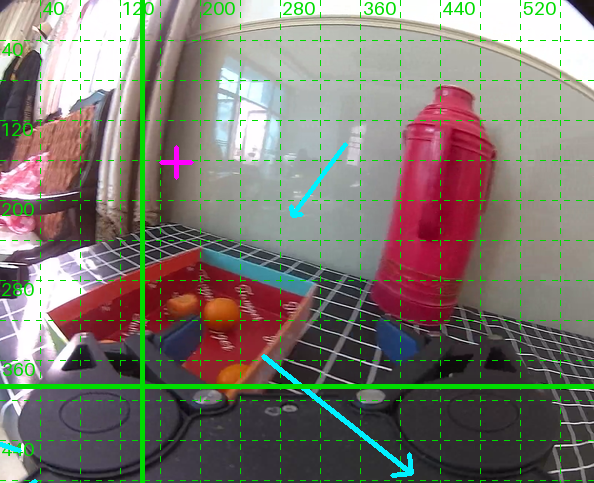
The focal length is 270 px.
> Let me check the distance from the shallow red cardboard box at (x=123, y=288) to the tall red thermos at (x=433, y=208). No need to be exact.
36 cm
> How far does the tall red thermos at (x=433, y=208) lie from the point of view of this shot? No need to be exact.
31 cm
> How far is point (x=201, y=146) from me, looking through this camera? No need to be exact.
62 cm
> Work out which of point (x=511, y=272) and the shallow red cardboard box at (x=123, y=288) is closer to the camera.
The shallow red cardboard box at (x=123, y=288)
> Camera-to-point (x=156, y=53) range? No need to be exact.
50 cm
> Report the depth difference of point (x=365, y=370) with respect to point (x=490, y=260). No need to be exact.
-16 cm
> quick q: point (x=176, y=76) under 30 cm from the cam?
No
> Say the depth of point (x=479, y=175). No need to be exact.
30 cm
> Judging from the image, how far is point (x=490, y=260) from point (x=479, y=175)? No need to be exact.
21 cm
